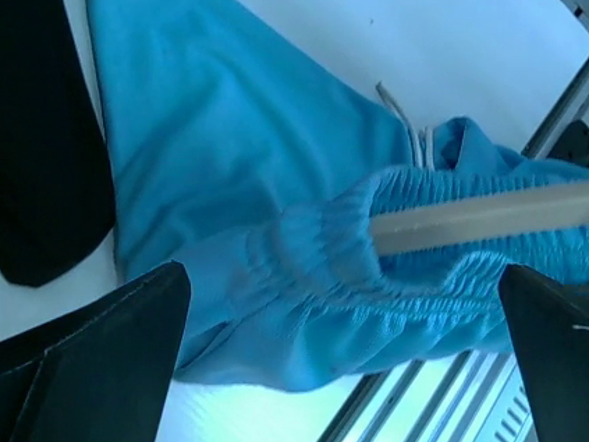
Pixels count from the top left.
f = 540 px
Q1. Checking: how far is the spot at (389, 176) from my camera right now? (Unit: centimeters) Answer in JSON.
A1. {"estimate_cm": 18.8}

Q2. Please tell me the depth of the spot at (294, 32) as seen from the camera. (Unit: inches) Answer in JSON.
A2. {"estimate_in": 17.7}

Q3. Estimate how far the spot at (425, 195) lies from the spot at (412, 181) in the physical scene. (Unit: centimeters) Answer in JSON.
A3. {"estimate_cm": 0.7}

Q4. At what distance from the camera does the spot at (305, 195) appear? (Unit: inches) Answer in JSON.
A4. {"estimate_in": 16.1}

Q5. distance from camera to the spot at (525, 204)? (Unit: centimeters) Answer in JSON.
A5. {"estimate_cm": 14.9}

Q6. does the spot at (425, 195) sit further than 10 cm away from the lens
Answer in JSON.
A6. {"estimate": true}

